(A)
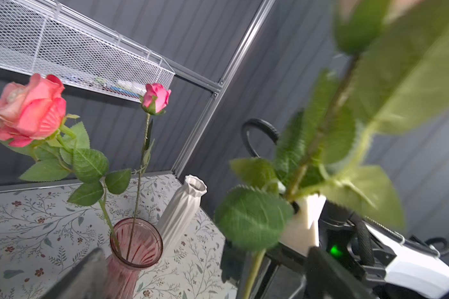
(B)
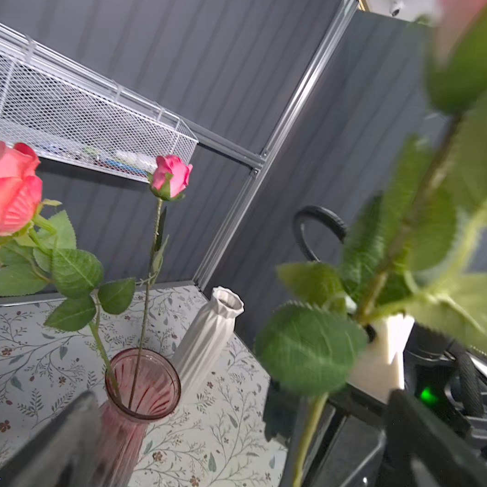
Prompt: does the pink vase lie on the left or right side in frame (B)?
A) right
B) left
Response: B

